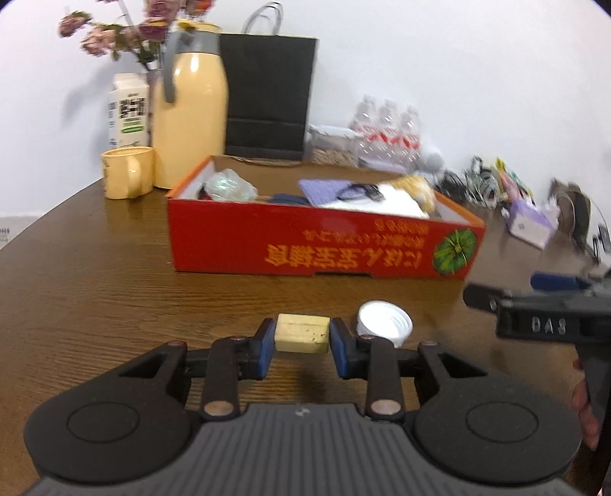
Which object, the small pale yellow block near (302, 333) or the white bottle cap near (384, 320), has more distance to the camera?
the white bottle cap

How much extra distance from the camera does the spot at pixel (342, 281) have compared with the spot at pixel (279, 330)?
4.9 in

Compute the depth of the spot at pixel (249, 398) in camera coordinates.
5.8 in

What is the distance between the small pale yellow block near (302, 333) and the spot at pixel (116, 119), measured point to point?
22.2 in

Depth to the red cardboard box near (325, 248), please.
9.9 in

